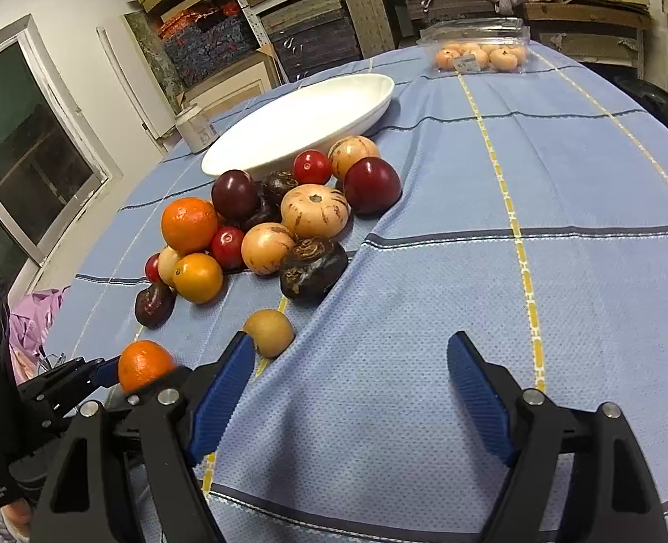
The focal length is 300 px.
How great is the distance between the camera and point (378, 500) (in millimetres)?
101

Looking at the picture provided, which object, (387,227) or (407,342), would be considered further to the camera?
(387,227)

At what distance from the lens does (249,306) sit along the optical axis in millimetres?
203

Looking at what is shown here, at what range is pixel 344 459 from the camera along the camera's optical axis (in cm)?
11.8

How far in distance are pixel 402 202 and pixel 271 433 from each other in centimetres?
17.0

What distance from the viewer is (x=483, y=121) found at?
24.3cm

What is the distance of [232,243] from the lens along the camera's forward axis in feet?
0.71

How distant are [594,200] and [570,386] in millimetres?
131

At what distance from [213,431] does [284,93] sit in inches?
26.08

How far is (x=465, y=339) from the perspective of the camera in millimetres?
102

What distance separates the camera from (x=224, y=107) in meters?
1.31

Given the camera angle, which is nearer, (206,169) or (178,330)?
(178,330)

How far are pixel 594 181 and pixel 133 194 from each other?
71.6cm

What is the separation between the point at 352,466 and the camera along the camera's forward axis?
0.376ft

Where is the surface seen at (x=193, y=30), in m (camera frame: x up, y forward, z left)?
(1.300, 1.108, 0.798)

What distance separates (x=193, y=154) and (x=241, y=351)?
0.57 meters

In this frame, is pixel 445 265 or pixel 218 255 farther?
pixel 218 255

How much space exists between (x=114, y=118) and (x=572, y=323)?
5.736ft

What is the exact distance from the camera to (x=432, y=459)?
10.5 cm

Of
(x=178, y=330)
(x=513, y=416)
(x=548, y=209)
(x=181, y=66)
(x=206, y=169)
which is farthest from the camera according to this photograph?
(x=181, y=66)

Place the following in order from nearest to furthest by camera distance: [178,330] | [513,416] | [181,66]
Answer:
[513,416] → [178,330] → [181,66]

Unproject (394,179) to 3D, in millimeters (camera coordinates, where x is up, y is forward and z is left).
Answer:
(63, 195, -41)

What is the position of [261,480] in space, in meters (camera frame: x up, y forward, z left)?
(-0.106, 0.123, 0.038)
